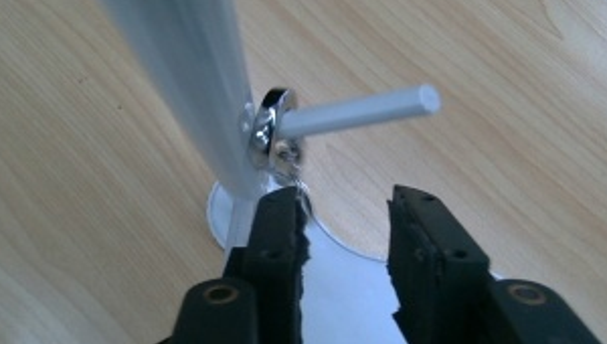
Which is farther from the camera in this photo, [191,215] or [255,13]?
[255,13]

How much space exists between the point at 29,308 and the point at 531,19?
362mm

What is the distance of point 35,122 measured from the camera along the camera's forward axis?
0.913ft

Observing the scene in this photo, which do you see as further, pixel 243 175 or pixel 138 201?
pixel 138 201

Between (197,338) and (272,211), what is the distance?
1.53 inches

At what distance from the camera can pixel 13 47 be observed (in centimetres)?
29.2

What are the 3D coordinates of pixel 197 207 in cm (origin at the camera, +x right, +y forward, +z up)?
(-6.4, 26.4, -2.1)

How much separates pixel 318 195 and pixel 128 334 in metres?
0.135

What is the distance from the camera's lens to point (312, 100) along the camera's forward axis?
0.926 ft

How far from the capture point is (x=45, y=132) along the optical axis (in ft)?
0.906

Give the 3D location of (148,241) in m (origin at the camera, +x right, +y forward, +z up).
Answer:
(-0.091, 0.258, -0.041)

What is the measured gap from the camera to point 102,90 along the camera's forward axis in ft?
0.931

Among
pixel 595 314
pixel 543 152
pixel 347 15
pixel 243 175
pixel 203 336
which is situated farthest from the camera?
pixel 347 15

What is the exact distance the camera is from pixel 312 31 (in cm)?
29.5

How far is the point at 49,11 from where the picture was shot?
0.299 metres

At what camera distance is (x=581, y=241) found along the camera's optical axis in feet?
0.848
